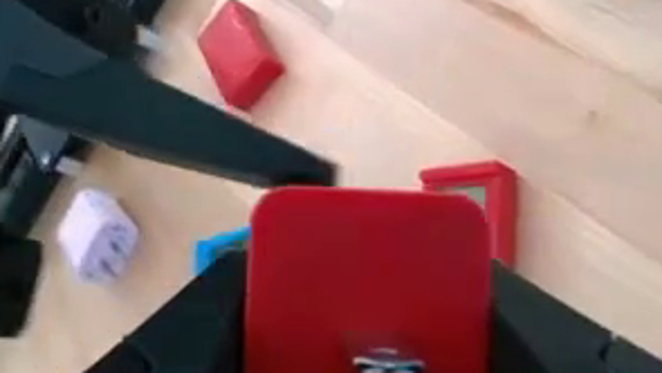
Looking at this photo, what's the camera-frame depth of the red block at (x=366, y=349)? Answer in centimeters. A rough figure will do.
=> 8
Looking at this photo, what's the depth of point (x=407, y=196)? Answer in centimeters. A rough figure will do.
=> 8
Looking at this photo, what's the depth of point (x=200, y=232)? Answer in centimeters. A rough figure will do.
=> 40
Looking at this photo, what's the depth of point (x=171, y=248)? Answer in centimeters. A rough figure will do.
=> 41
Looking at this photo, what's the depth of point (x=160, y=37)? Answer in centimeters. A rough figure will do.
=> 49
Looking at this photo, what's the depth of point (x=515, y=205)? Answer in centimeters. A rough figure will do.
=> 28
